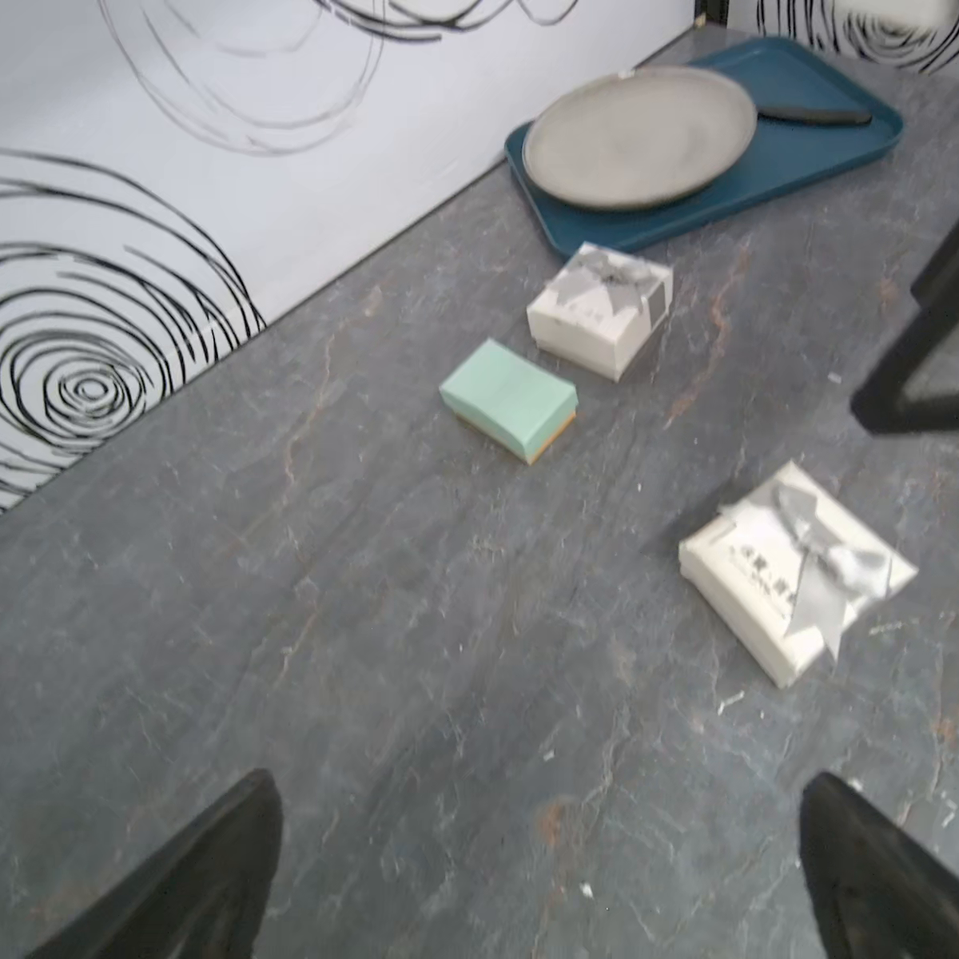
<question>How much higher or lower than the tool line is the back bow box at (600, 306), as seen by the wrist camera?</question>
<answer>up by 2.3 centimeters</answer>
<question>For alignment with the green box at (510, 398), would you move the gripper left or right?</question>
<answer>left</answer>
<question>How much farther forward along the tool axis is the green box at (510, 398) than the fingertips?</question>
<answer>approximately 26.9 centimeters</answer>
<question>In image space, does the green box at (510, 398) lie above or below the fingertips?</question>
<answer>above</answer>
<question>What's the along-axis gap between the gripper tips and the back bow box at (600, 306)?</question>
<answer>approximately 30.9 centimeters</answer>
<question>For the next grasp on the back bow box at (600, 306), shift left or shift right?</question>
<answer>right</answer>
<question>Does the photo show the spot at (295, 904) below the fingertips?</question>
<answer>yes</answer>
